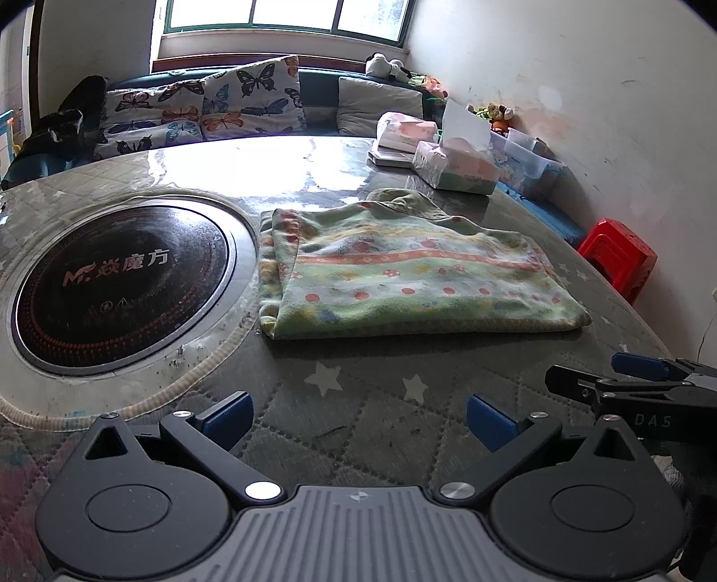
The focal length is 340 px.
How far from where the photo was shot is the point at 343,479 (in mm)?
163

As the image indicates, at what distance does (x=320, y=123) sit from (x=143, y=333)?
2.006 metres

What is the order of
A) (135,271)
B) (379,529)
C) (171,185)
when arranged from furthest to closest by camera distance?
(171,185) → (135,271) → (379,529)

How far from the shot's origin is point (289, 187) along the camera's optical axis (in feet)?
1.283

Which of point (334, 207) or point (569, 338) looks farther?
point (334, 207)

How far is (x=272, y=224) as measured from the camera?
291 mm

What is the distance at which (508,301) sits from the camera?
0.886 feet

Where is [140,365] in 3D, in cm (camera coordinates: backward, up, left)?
(-18.4, -3.3, 14.6)

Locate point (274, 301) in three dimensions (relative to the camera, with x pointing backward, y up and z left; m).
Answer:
(-0.238, 0.009, 0.063)

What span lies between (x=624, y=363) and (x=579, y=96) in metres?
1.885

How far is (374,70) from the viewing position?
1.811 meters

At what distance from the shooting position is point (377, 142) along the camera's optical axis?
23.87 inches

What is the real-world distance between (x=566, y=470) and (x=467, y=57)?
2.698 meters

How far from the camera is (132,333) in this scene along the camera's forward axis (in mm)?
200

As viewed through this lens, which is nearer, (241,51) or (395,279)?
(395,279)

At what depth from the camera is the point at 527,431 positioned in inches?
3.23

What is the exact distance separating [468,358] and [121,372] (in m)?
0.248

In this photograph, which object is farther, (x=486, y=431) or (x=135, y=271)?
(x=135, y=271)

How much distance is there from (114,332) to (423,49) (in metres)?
3.105

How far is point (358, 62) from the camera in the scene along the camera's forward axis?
1.980 m

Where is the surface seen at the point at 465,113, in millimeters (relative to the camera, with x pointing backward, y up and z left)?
(-450, 329, -171)

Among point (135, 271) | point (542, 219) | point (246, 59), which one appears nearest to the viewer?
point (135, 271)

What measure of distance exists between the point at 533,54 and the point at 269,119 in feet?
5.485
